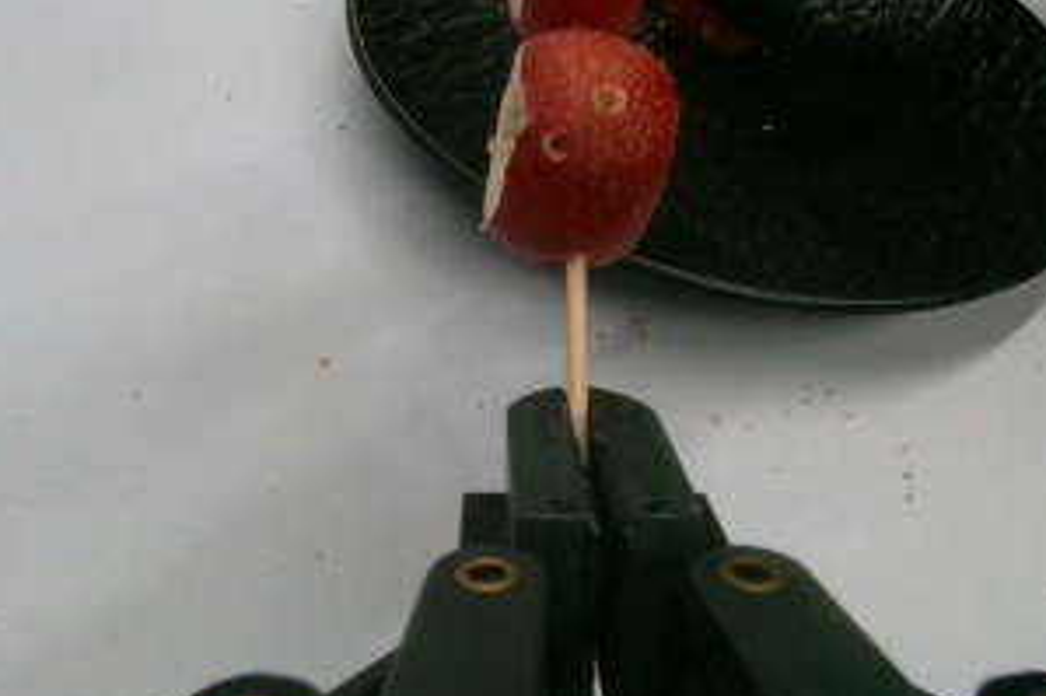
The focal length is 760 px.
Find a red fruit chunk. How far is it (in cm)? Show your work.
Pixel: (582, 145)
Edges: (548, 264), (614, 36)
Span in the image = √((614 - 548)² + (264 - 36)²) = 237 px
Physical span ≈ 3.1 cm
Distance = focal length · physical span / span in the image = 760 · 3.1 / 237 = 9.9 cm
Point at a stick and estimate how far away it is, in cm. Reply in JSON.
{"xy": [575, 274], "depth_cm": 10.8}
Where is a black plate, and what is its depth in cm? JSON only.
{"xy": [890, 176], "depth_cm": 19.9}
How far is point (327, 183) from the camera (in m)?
0.189
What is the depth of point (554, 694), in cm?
8.0
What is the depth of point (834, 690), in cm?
5.5
